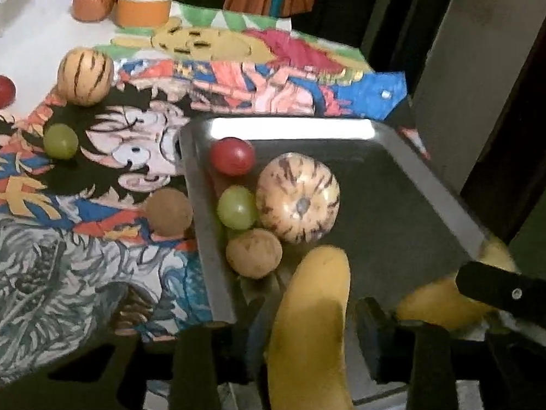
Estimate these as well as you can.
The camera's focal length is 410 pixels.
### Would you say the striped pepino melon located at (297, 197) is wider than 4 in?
No

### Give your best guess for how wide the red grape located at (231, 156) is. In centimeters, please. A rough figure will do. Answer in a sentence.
Width-wise, the red grape located at (231, 156) comes in at 3 cm.

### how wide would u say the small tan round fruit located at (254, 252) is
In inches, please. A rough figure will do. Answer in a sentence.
The width across the small tan round fruit located at (254, 252) works out to 1 in.

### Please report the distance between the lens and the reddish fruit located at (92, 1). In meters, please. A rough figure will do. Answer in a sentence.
Looking through the camera, the reddish fruit located at (92, 1) is about 0.46 m away.

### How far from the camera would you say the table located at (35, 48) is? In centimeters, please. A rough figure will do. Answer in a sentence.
From the lens, the table located at (35, 48) is about 38 cm away.

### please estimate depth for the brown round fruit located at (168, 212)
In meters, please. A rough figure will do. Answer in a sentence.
Along the camera's viewing axis, the brown round fruit located at (168, 212) is 0.22 m out.

